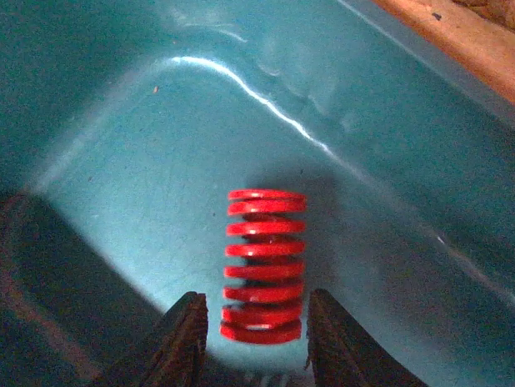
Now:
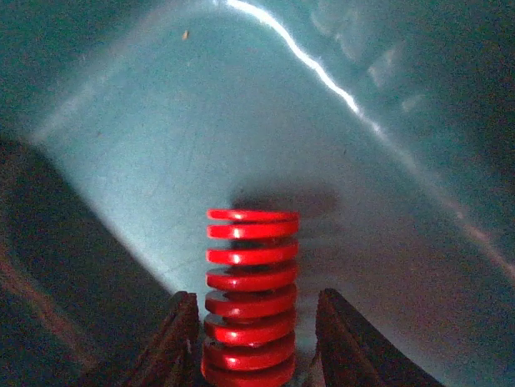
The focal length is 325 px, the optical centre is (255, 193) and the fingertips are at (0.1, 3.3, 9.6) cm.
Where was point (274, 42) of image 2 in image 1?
[230, 86]
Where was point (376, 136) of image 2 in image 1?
[326, 154]
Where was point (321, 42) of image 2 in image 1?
[268, 81]
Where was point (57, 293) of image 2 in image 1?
[66, 321]
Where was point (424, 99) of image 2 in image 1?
[358, 118]
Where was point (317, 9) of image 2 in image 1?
[259, 57]
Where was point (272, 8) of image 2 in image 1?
[224, 60]
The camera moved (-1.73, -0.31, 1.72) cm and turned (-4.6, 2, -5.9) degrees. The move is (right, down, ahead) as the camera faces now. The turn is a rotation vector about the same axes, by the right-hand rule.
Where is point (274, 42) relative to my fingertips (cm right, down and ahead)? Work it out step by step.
Same point in image 1: (230, 86)
Lens distortion: small
Corrected for the turn = (230, 86) rotated by (4.6, -2, 5.9) degrees = (231, 53)
Disparity in x = 231 − 274 = -43 px
Pixels from centre = 231 − 255 = -24 px
Depth = (focal length × move right − pixels from centre × move ahead) ÷ disparity = (325 × (-1.73) − (-24) × 1.72) ÷ (-43) = (-562.25 − (-41.28)) ÷ (-43) = -520.97 ÷ (-43) = 12.1 cm
Right of the camera = (x − centre x) × depth ÷ focal length = (274 − 255) × 12.1 ÷ 325 = 0.7 cm
Down from the camera = (y − centre y) × depth ÷ focal length = (42 − 193) × 12.1 ÷ 325 = -5.6 cm
From the fingertips = (right, down, depth) − fingertips = (0.7, -5.6, 12.1) − (0.1, 3.3, 9.6) = (0.6, -8.9, 2.5) cm
Would closing now pinch that exact spot? no
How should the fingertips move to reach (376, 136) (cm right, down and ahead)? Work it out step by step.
Same point in image 1: (326, 154)
Lens distortion: small
Corrected for the turn = (326, 154) rotated by (4.6, -2, 5.9) degrees = (320, 135)
Disparity in x = 320 − 376 = -56 px
Pixels from centre = 320 − 255 = 65 px
Depth = (focal length × move right − pixels from centre × move ahead) ÷ disparity = (325 × (-1.73) − 65 × 1.72) ÷ (-56) = (-562.25 − 111.8) ÷ (-56) = -674.05 ÷ (-56) = 12.0 cm
Right of the camera = (x − centre x) × depth ÷ focal length = (376 − 255) × 12.0 ÷ 325 = 4.5 cm
Down from the camera = (y − centre y) × depth ÷ focal length = (136 − 193) × 12.0 ÷ 325 = -2.1 cm
From the fingertips = (right, down, depth) − fingertips = (4.5, -2.1, 12.0) − (0.1, 3.3, 9.6) = (4.4, -5.4, 2.4) cm
Would closing now pinch that exact spot? no
